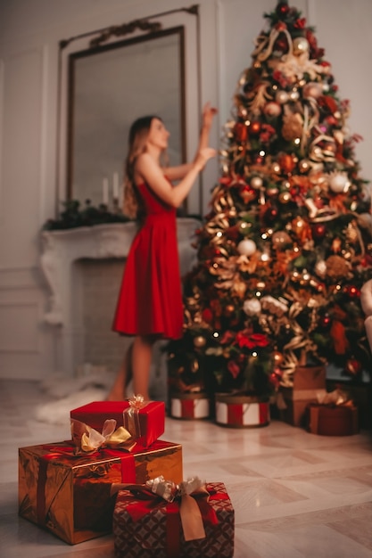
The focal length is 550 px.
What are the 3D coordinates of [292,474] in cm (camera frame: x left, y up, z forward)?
(-37, -69, 196)

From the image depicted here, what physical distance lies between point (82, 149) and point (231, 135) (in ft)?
7.25

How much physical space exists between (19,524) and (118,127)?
409cm

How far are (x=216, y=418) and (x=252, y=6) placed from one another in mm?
3385

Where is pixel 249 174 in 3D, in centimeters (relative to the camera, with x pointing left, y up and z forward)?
(-37, 61, 321)

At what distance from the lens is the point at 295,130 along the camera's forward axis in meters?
3.14

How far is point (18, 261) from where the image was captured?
5.37 m

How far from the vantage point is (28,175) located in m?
5.48

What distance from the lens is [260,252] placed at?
304 centimetres

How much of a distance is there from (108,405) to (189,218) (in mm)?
2902

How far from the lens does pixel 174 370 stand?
3.27m

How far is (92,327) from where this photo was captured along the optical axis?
5.08 m

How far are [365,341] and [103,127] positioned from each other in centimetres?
329

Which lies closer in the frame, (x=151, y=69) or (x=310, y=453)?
(x=310, y=453)

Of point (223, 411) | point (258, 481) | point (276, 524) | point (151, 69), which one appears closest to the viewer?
point (276, 524)

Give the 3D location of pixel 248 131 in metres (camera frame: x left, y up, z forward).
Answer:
(-0.37, 0.88, 3.28)

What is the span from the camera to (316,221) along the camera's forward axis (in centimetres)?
302

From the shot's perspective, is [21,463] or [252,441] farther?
[252,441]

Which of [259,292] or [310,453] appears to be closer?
[310,453]

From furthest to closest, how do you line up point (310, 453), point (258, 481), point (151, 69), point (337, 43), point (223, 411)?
point (151, 69) > point (337, 43) > point (223, 411) > point (310, 453) > point (258, 481)

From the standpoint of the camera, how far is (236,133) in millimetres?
3332

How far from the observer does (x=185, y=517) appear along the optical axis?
1195mm

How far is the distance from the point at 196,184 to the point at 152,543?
3.63 metres
